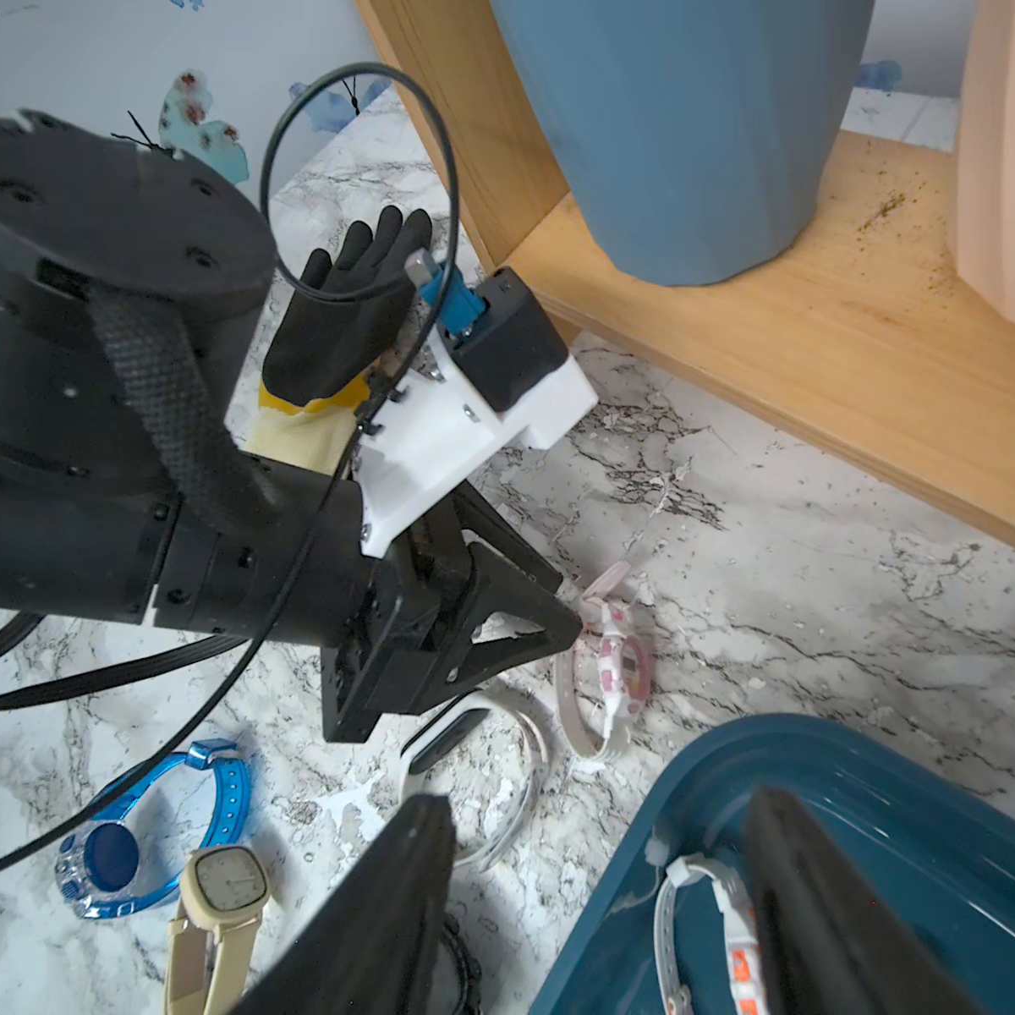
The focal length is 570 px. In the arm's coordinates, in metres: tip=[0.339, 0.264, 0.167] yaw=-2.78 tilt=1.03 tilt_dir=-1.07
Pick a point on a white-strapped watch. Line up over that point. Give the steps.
White-strapped watch: at (677, 876)
Where the gripper would land: (657, 851)
Error right in the picture ≈ 0.003 m
Error up in the picture ≈ -0.006 m
Picture right, in the arm's axes = (cos(yaw), sin(yaw)) = (cos(-2.78), sin(-2.78)) = (-0.935, -0.354)
Picture up, in the arm's axes = (-sin(yaw), cos(yaw)) = (0.354, -0.935)
Move = error right · picture right + error up · picture up = 0.003 · (-0.935, -0.354) + (-0.006) · (0.354, -0.935) = (-0.005, 0.005) m
New position = tip + move = (0.339, 0.264) + (-0.005, 0.005) = (0.334, 0.269) m
Length of the move = √((-0.005)² + 0.005²) = 0.007 m
Lined up before the move (within 0.02 m)? 0.007 < 0.02, so yes
